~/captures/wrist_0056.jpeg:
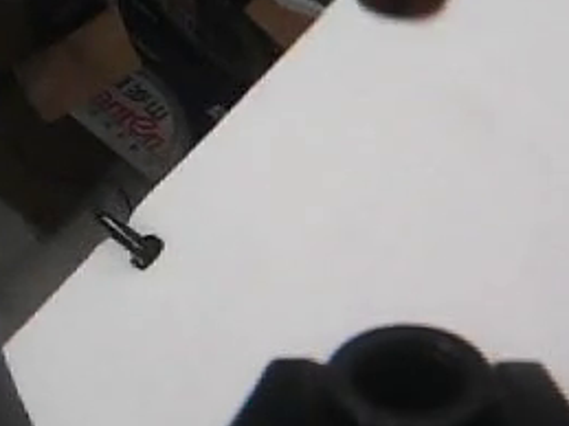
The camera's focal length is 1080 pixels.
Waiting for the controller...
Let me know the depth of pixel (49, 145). 2.17 metres
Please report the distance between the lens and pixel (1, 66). 2.10 metres
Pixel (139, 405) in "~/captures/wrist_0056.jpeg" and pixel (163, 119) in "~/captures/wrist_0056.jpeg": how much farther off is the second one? 1.49 metres
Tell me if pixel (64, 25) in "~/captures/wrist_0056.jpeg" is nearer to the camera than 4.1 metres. yes
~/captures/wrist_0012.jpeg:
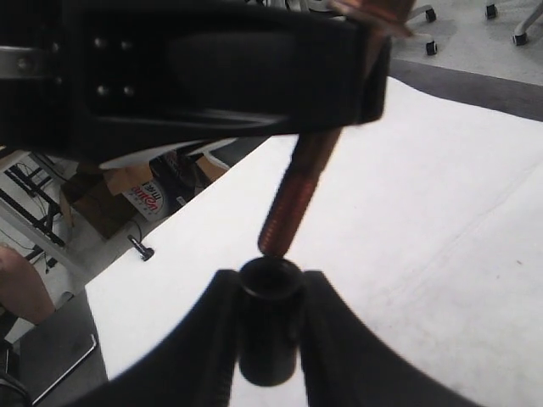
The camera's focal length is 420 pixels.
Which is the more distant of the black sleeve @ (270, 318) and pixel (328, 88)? the black sleeve @ (270, 318)
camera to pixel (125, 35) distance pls 0.10 metres
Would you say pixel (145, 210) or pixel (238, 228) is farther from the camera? pixel (145, 210)
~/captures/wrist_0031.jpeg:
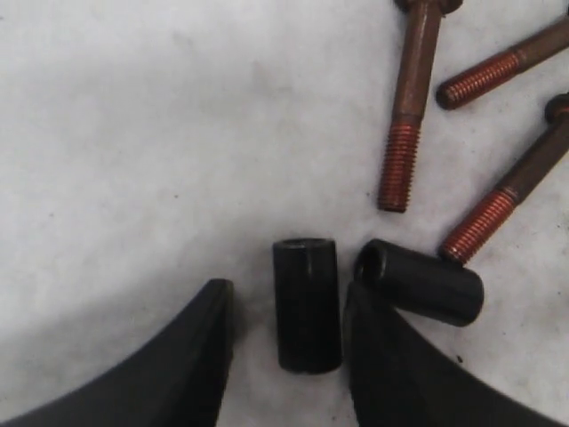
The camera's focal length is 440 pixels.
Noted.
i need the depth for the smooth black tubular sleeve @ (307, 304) 0.11 metres
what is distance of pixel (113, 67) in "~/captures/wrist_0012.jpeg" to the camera 0.11 metres
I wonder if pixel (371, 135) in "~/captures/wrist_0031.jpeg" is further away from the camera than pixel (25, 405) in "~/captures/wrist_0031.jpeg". yes
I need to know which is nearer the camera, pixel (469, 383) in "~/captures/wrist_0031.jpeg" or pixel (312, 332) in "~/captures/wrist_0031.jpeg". pixel (469, 383) in "~/captures/wrist_0031.jpeg"
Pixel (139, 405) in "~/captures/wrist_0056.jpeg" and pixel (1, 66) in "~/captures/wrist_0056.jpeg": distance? 1.60 metres
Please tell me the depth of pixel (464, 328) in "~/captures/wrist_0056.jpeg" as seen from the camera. 0.49 metres
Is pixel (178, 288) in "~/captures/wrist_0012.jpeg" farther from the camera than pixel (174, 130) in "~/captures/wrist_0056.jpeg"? no
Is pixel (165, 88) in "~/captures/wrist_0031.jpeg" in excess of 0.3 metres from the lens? no
